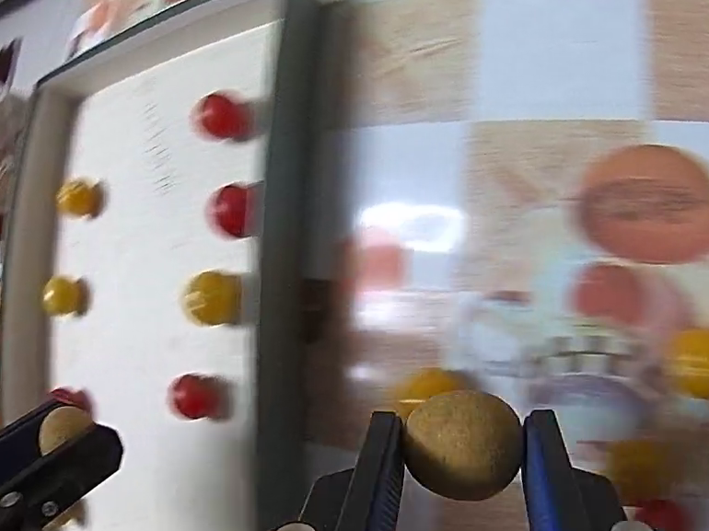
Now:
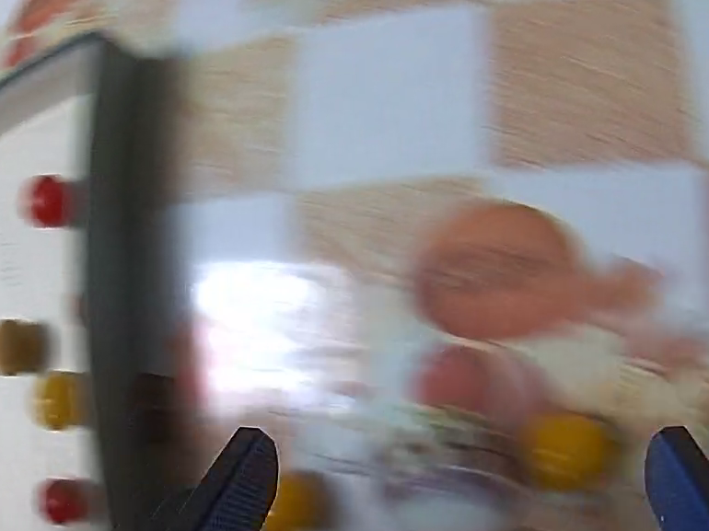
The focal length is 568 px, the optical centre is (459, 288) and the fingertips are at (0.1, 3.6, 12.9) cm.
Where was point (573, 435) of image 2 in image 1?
out of view
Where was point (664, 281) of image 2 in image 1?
out of view
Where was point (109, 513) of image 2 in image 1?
[253, 409]
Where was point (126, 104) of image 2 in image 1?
[308, 36]
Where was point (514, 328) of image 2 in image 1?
[664, 254]
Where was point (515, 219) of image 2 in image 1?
[670, 161]
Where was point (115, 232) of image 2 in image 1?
[294, 147]
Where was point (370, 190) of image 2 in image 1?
[541, 126]
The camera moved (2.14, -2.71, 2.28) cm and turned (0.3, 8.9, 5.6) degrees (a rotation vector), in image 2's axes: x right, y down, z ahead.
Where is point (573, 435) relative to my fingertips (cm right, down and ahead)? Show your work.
Match in image 1: out of view, so can't triangulate
Depth by eye ≈ 14.4 cm
Right of the camera ≈ 3.0 cm
Down from the camera ≈ 3.9 cm
Offset = (right, down, depth) - fingertips = (3.0, 3.9, 14.4) - (0.1, 3.6, 12.9) = (2.9, 0.3, 1.5) cm
Between the fingers? maybe
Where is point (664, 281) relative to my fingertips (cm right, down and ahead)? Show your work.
Match in image 1: out of view, so can't triangulate
Depth by eye ≈ 15.7 cm
Right of the camera ≈ 5.9 cm
Down from the camera ≈ -0.2 cm
Offset = (right, down, depth) - fingertips = (5.9, -0.2, 15.7) - (0.1, 3.6, 12.9) = (5.8, -3.8, 2.8) cm
Between the fingers? no
